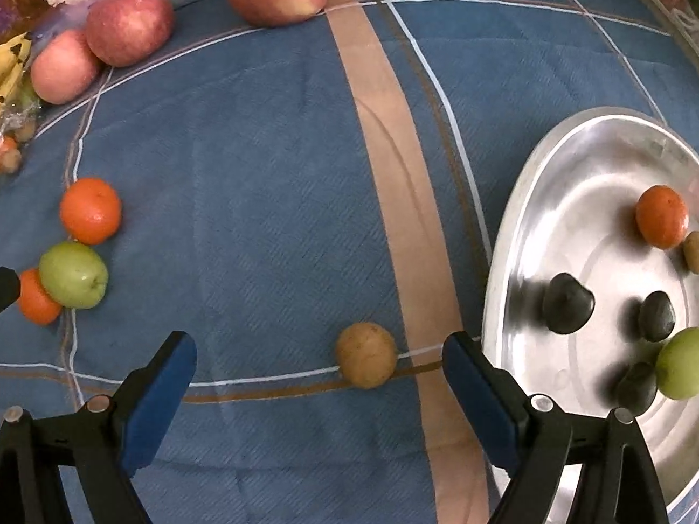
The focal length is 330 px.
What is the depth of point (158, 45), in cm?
21.1
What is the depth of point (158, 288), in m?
0.158
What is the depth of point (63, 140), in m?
0.208
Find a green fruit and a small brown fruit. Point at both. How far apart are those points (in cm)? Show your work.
Green fruit: pixel (74, 274), depth ≈ 14.1 cm
Small brown fruit: pixel (366, 355), depth ≈ 11.6 cm
Difference in the image plane ≈ 14.9 cm
Depth difference = 14.1 − 11.6 = 2.5 cm
Distance = √(difference in the image plane² + depth difference²) = √(14.9² + 2.5²) = 15.1 cm
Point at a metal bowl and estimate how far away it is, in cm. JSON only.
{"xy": [588, 133], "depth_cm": 11.4}
